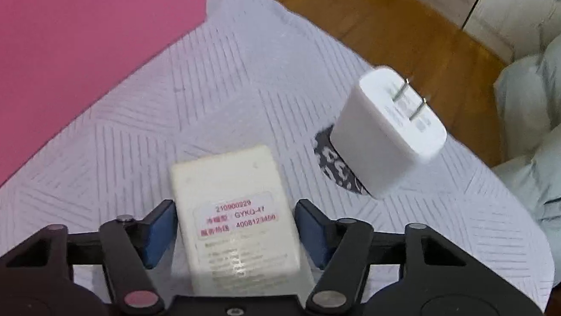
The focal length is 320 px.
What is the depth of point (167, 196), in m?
0.17
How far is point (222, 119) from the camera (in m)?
0.20
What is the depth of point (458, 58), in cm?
129.7
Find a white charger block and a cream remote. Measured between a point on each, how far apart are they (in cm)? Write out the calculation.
White charger block: at (382, 136), depth ≈ 14.2 cm
Cream remote: at (239, 235), depth ≈ 11.5 cm
Gap across the image ≈ 7.8 cm
Depth gap = 14.2 - 11.5 = 2.7 cm
Straight-line distance = √(gap across the image² + depth gap²) = √(7.8² + 2.7²) = 8.3 cm
